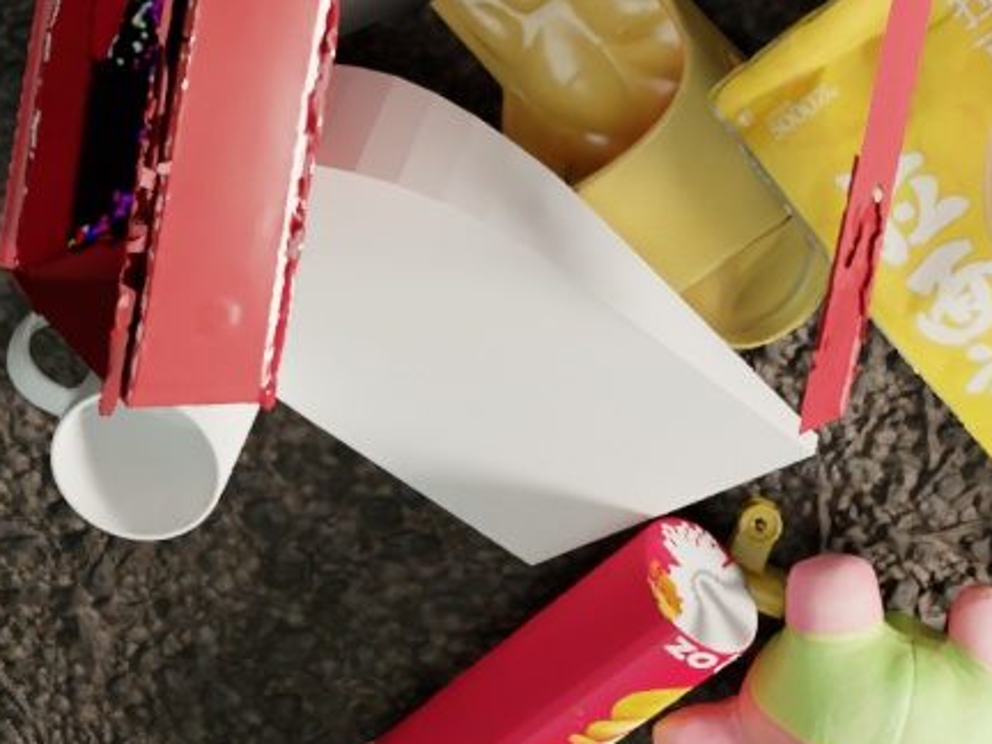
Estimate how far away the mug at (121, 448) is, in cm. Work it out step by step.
Edge pixels: (6, 361), (238, 460)
Actual size ≈ 11.0 cm
Size in pixels = √((238 - 6)² + (460 - 361)²) = 252 px
Focal length ≈ 2110 px
Depth = focal length · actual size / size in pixels = 2110 · 11.0 / 252 = 92.1 cm
